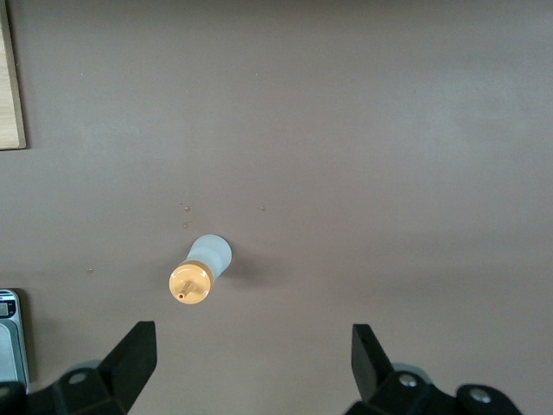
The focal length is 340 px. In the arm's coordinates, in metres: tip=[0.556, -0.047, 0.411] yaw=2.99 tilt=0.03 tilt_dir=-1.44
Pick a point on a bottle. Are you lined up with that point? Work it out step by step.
Bottle: pixel (193, 278)
Where the gripper would land: (272, 223)
Offset right in the picture ≈ -0.098 m
Offset up in the picture ≈ -0.048 m
Picture right, in the arm's axes = (cos(yaw), sin(yaw)) = (cos(2.99), sin(2.99)) = (-0.989, 0.151)
Picture up, in the arm's axes = (-sin(yaw), cos(yaw)) = (-0.151, -0.989)
Move = offset right × picture right + offset up × picture up = -0.098 × (-0.989, 0.151) + (-0.048) × (-0.151, -0.989) = (0.104, 0.033) m
New position = tip + move = (0.556, -0.047) + (0.104, 0.033) = (0.660, -0.014) m
Distance to move = √(0.104² + 0.033²) = 0.109 m
Lined up (within 0.02 m)? 0.109 ≥ 0.02, so no
